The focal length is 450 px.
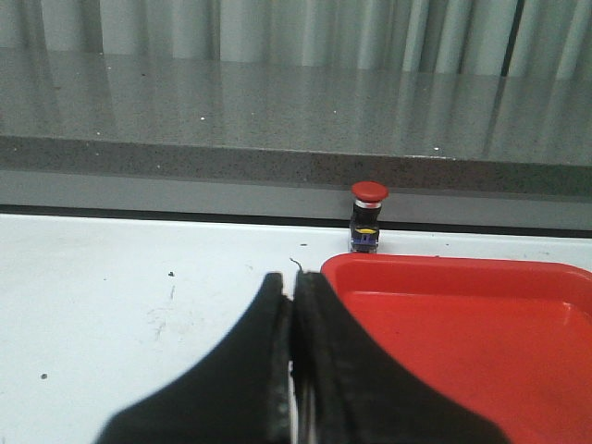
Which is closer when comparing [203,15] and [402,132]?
[402,132]

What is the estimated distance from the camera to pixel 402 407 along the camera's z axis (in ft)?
0.213

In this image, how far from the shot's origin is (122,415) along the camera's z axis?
6.1cm

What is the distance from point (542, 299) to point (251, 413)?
1.460ft

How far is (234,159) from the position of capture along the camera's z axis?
52.0 cm

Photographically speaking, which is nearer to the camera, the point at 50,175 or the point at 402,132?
the point at 50,175

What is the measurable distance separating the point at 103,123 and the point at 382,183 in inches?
13.89

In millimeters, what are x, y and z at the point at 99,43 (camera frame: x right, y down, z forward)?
(-486, -387, 1125)

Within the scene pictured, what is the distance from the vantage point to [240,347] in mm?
82

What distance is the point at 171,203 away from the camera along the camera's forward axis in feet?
1.814

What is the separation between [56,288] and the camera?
0.421 metres

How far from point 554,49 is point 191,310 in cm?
110.7

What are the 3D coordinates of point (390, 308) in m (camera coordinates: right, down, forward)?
(0.086, 0.098, 0.414)

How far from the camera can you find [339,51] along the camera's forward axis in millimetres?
1135

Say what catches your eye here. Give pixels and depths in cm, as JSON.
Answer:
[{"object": "bare white table", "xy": [140, 296], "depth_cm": 41.4}]

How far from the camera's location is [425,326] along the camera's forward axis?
15.40 inches

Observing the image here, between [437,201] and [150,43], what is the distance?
87.3 cm

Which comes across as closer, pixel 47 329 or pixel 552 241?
pixel 47 329
